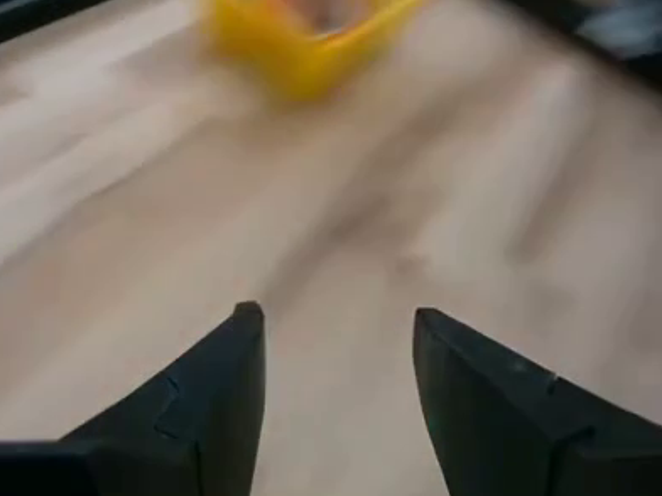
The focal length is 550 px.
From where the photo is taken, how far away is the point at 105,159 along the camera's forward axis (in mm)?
304

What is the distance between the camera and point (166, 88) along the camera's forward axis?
1.144 ft

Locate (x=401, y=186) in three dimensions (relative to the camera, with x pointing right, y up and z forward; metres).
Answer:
(0.043, 0.039, 0.348)

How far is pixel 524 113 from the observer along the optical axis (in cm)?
42.9

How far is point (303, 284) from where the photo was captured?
0.943ft

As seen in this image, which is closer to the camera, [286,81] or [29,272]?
[29,272]

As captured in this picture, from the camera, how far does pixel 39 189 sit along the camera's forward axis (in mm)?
282

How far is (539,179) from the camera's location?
38.5cm

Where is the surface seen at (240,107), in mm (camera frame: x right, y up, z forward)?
(-60, 93, 355)

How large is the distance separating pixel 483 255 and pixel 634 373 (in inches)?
3.93

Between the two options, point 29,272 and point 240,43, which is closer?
point 29,272

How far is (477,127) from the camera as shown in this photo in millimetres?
403

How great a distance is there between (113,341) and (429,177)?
0.218m

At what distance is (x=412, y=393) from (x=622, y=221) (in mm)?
212

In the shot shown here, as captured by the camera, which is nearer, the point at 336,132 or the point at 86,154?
the point at 86,154

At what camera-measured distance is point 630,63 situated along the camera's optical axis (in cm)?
49.7

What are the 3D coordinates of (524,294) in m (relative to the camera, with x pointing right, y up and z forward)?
(0.109, -0.026, 0.320)

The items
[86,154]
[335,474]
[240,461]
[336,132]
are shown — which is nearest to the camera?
[240,461]

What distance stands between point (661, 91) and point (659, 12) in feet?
0.237

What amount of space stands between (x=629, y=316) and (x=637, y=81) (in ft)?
0.897

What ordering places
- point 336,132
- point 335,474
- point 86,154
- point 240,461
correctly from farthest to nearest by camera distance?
point 336,132 > point 86,154 > point 335,474 > point 240,461

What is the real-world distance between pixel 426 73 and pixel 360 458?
0.301m

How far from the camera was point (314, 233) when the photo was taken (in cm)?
30.9
